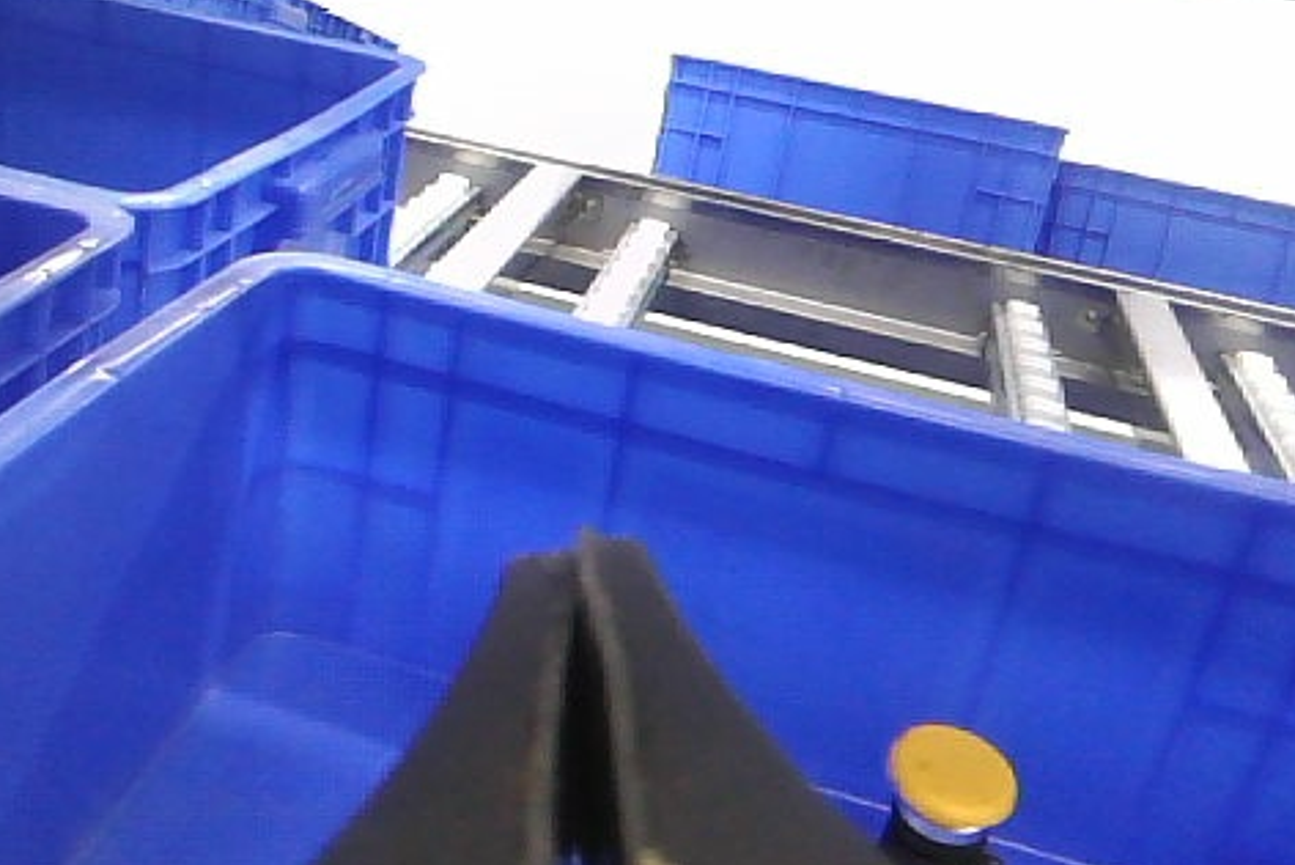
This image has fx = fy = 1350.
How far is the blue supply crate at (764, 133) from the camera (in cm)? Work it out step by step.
Real span ≈ 42.2 cm
Edge pixels: (666, 114), (1048, 190)
Span in pixels = √((1048 − 666)² + (190 − 114)²) = 389 px
Depth = focal length × real span / span in pixels = 1350 × 42.2 / 389 = 146.5 cm
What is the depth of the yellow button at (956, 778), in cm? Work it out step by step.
Real span ≈ 3.8 cm
Edge pixels: (893, 778), (1016, 778)
Span in pixels = 1016 − 893 = 123 px
Depth = focal length × real span / span in pixels = 1350 × 3.8 / 123 = 41.7 cm
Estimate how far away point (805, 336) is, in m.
1.138
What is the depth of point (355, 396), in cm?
49.7
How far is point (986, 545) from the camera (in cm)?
45.5
